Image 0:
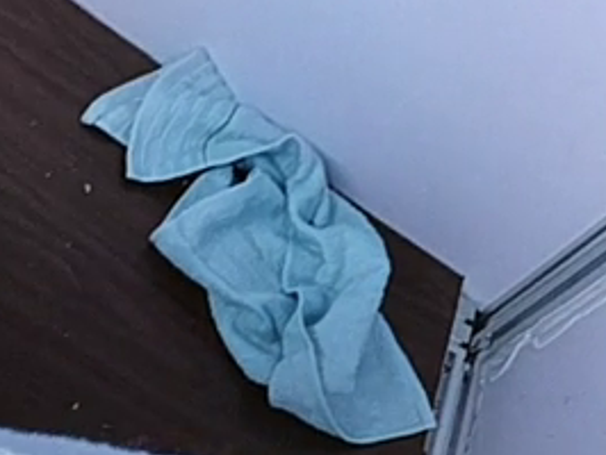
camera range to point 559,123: 59cm.
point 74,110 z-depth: 61cm.
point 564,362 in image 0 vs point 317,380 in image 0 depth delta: 10cm.
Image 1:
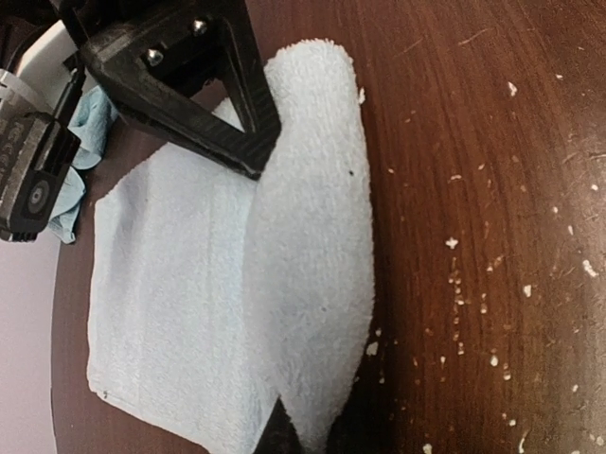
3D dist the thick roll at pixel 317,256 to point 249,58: 8cm.
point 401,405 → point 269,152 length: 10cm.
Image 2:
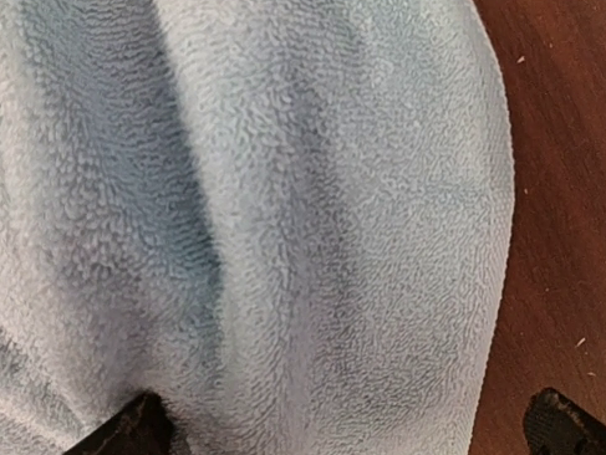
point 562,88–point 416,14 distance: 5cm.
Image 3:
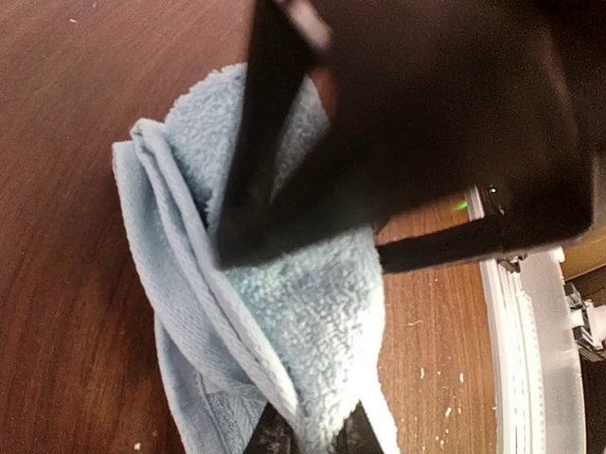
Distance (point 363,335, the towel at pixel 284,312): 2cm.
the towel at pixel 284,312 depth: 8cm.
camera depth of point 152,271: 9cm.
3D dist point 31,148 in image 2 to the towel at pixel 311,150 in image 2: 6cm.
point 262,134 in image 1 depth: 11cm.
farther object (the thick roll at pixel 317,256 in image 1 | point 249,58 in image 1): Point 249,58 in image 1.
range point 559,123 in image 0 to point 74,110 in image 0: 39cm.
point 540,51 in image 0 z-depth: 56cm.
